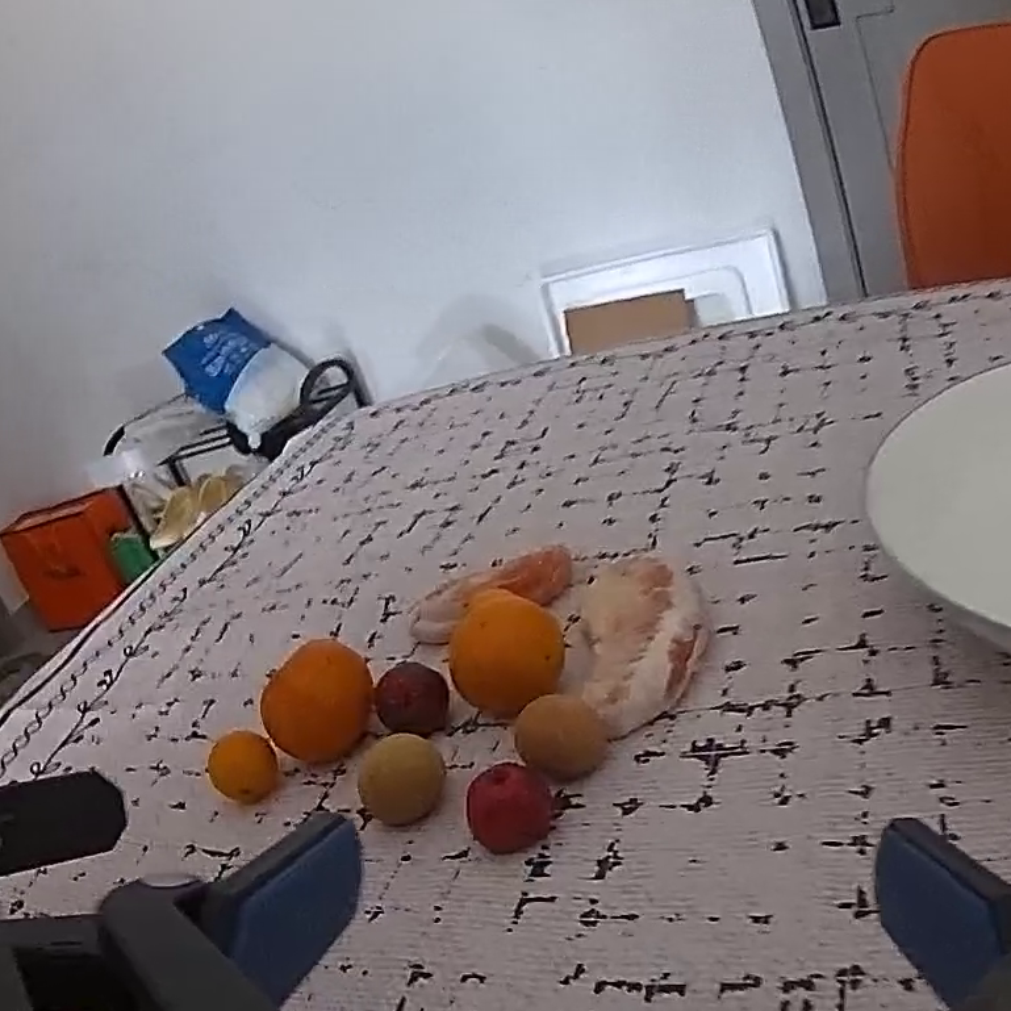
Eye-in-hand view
**Question:** With the photo rotated by two full turns, is the red fruit seen at (509, 802) to the right or left of the yellow fruit seen at (239, 760)?
**Answer:** right

**Question:** From the camera's view, is it untrue that the yellow fruit seen at (239, 760) is not to the left of the red fruit seen at (509, 802)?
**Answer:** yes

**Question:** After exchanging the two side halves of this picture, would the right half contain the larger orange seen at (320, 696)?
**Answer:** yes

